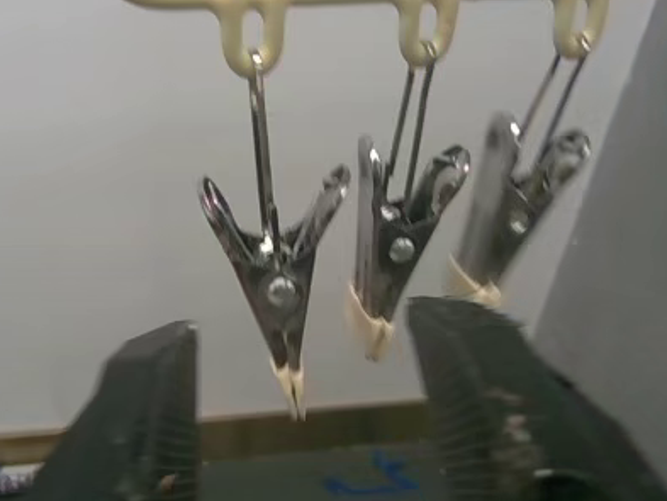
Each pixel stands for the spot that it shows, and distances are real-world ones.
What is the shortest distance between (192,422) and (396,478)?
85.5 centimetres

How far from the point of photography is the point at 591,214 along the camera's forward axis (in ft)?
2.76

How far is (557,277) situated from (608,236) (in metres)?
0.10

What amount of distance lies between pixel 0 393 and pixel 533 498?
86.0cm

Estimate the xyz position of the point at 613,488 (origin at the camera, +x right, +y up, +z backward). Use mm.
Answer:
(29, -25, -70)

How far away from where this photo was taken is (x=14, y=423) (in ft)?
2.71

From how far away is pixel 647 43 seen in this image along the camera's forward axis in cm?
74.3

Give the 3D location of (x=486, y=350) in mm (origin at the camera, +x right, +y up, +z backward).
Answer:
(19, -12, -85)

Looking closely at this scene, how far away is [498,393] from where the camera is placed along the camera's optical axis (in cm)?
7.8

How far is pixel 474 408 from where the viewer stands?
7.9cm

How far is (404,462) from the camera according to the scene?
91.4 centimetres

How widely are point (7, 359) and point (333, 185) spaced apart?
0.71 metres

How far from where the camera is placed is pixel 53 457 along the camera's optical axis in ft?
0.23

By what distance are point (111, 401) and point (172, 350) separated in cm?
1.4

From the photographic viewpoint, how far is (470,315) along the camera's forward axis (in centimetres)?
9.5

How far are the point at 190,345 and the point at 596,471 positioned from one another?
5.5 cm

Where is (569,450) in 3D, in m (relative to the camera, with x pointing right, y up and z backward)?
(0.025, -0.021, -0.073)

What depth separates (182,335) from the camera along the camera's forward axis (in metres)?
0.10
